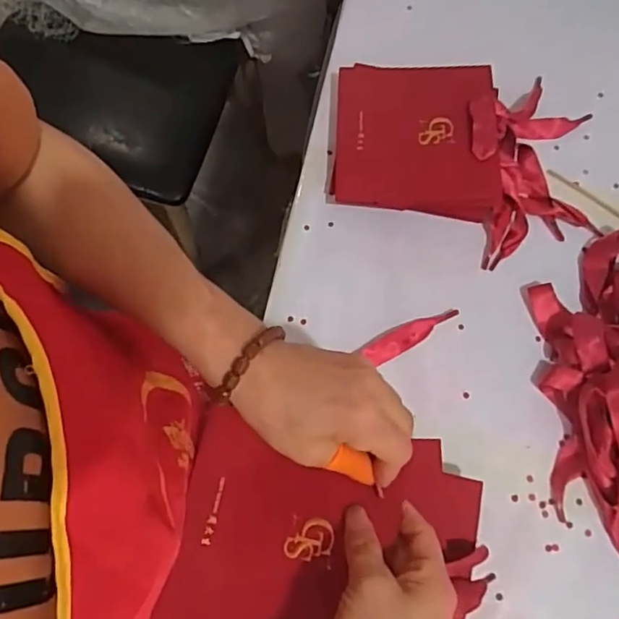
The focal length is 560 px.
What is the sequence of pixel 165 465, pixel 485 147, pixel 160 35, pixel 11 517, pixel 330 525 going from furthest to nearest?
1. pixel 160 35
2. pixel 485 147
3. pixel 330 525
4. pixel 165 465
5. pixel 11 517

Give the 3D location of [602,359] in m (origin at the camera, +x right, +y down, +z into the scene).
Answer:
(0.226, 0.038, 0.433)

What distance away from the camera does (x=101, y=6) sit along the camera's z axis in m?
1.034

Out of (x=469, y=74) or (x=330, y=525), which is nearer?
(x=330, y=525)

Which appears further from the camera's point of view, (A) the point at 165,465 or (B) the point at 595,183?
(B) the point at 595,183

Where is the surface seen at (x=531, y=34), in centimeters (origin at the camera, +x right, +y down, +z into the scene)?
(22.0, -27.3, 55.7)

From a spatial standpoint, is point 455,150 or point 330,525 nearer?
point 330,525

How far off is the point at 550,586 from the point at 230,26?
100.1cm

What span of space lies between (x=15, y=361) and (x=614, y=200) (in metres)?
0.520

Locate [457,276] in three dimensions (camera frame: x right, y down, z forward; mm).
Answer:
(128, -29, 487)

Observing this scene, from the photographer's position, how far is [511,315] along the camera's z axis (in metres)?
0.478

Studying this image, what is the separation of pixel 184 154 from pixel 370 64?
632 mm

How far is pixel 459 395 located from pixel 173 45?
894 millimetres

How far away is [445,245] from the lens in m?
0.493

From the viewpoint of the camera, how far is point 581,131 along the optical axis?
53.7 centimetres

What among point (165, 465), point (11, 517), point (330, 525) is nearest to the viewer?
point (11, 517)

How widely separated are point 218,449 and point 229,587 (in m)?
0.085

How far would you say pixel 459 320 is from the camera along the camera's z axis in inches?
18.70

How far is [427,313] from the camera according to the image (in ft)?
1.578

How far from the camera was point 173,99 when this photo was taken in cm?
107.0

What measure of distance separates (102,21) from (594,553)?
1.127 metres

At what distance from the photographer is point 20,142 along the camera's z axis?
264mm

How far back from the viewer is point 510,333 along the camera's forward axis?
0.474 metres
